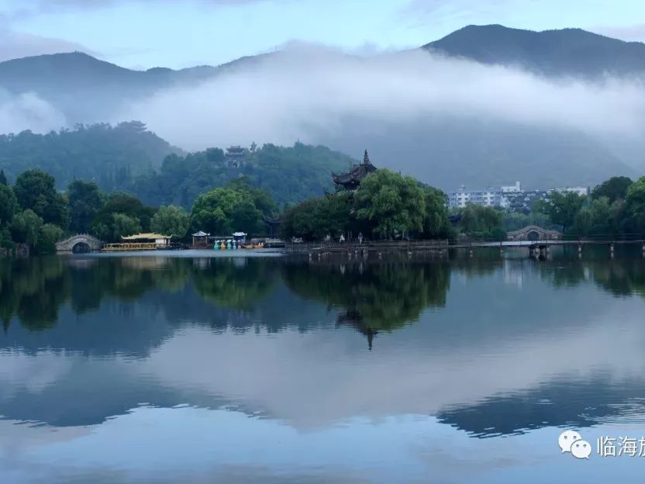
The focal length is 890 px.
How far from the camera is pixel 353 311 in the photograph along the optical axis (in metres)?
30.5

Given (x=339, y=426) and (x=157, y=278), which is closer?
(x=339, y=426)

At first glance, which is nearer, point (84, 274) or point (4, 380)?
point (4, 380)

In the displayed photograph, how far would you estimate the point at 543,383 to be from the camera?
715 inches

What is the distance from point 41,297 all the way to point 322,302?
12609 mm

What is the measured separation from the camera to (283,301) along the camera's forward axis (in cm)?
3472

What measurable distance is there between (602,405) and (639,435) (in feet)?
6.07

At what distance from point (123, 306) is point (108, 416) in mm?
18287

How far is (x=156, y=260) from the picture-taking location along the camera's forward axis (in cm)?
7737

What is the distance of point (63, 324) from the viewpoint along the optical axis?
1116 inches

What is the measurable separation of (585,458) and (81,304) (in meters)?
25.4

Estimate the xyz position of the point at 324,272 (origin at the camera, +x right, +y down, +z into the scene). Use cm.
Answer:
(11, 175, 5089)

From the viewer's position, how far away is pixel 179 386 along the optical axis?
18.3m

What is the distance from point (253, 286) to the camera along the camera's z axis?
42.0 metres

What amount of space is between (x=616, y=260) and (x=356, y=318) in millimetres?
37569

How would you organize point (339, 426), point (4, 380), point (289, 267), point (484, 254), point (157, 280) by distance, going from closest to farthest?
1. point (339, 426)
2. point (4, 380)
3. point (157, 280)
4. point (289, 267)
5. point (484, 254)

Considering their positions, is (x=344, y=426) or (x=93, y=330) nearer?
(x=344, y=426)

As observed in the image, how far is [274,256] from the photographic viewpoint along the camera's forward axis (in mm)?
77835

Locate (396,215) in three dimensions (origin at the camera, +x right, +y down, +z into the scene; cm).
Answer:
(618, -224, 7473)

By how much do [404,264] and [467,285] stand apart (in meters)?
16.5

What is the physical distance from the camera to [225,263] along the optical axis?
6671 cm

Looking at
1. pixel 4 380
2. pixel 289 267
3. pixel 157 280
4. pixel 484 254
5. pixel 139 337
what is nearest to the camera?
pixel 4 380

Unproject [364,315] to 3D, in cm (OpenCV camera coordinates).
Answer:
(139, 241, 2936)
